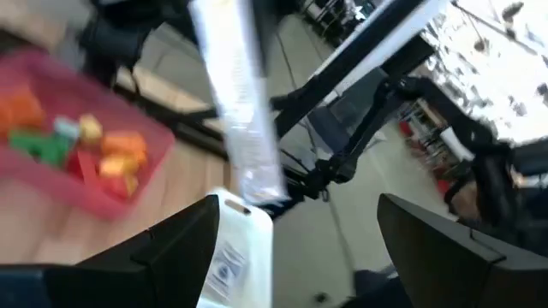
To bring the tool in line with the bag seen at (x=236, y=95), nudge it left.
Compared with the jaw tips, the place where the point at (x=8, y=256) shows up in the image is lower.
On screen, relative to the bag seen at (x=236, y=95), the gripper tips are lower.
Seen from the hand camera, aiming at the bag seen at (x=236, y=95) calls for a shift up.
